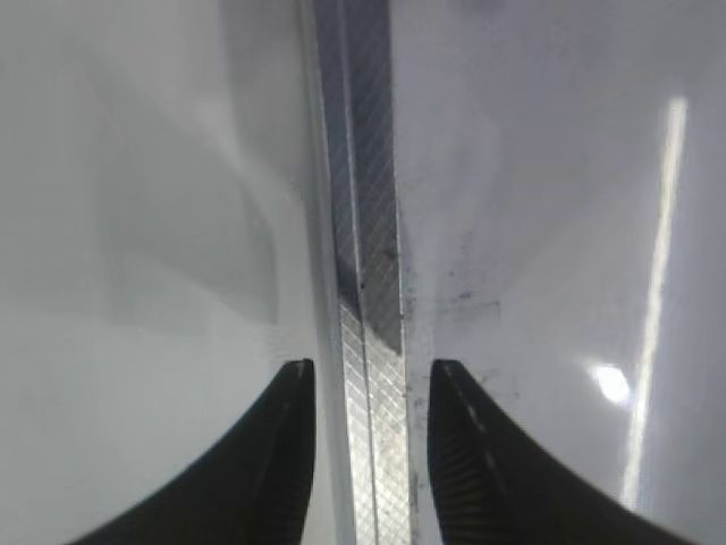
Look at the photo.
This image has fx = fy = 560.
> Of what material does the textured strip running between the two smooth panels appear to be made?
Metal
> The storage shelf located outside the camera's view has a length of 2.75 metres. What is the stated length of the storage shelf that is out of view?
The stated length of the storage shelf is 2.75 metres.
> How far from the camera would you say the spot at column 369, row 283 is? Tell me briefly.
Maybe 132mm.
> What's the distance to the point at column 404, row 371 from the camera position? Answer in a sentence.
The camera is 143mm from the point at column 404, row 371.
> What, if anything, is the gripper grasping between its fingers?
It does not appear to be grasping anything
> What's the length of the vector from the point at column 191, row 419 to the point at column 459, row 418? Tell me briefly.
72mm or so.
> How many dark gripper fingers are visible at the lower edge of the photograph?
Two
> How far apart are the point at column 693, row 293 and the spot at column 369, row 283 in real space, point to point? Tell me briefly.
Around 98mm.
